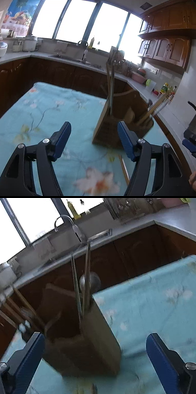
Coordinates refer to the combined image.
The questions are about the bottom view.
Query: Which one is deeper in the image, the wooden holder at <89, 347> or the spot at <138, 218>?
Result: The more distant is the spot at <138, 218>.
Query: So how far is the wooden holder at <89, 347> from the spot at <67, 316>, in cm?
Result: Just about 7.9cm.
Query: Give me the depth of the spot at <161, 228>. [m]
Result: The spot at <161, 228> sits about 0.933m away.
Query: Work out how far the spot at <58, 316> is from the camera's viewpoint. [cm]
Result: Estimated at 27.5cm.
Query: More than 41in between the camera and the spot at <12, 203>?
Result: Yes.
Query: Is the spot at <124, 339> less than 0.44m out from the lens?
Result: Yes.
